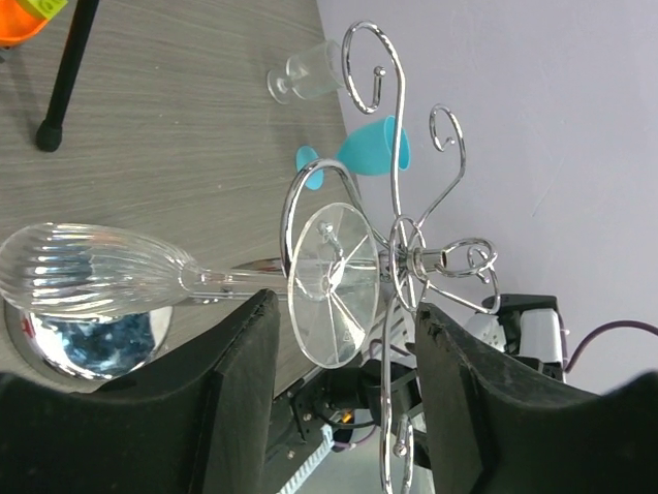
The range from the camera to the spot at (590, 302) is 0.767 m.
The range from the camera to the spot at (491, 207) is 0.816 m.
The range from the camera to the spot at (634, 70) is 0.661 m.
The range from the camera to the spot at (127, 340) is 0.433 m.
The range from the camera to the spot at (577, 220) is 0.747 m.
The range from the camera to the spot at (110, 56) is 0.483 m.
